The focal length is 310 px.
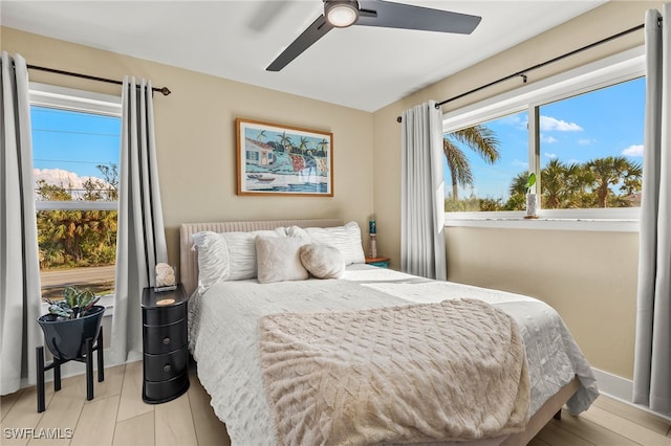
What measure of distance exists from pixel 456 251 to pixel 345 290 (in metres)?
1.40

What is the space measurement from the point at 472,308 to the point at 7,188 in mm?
2924

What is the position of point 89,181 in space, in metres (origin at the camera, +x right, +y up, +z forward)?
(-1.99, 0.34, 2.51)

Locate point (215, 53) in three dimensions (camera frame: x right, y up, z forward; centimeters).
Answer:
(-97, 137, 250)

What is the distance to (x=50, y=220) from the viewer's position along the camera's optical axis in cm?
239

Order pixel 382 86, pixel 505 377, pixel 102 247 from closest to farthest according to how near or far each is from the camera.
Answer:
pixel 505 377 → pixel 102 247 → pixel 382 86

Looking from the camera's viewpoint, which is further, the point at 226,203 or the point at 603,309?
the point at 226,203

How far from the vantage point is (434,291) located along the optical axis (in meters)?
2.01

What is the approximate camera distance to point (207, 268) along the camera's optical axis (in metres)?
2.38

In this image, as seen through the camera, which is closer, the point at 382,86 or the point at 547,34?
the point at 547,34

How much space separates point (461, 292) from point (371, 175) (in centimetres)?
229

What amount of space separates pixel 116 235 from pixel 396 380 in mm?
2466

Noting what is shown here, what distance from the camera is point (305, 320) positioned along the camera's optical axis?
1.47 m

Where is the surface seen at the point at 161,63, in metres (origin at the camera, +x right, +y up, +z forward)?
(-1.48, 1.36, 2.65)

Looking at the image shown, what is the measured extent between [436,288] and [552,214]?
3.71 ft

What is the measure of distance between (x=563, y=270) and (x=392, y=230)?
1.77 m

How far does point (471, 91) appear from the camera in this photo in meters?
2.66

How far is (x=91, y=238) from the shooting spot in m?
2.54

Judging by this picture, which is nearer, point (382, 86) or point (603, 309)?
point (603, 309)

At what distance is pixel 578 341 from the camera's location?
86.3 inches

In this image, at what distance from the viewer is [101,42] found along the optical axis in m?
2.32

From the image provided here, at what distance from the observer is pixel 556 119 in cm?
238

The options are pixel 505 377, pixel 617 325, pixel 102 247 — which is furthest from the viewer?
pixel 102 247
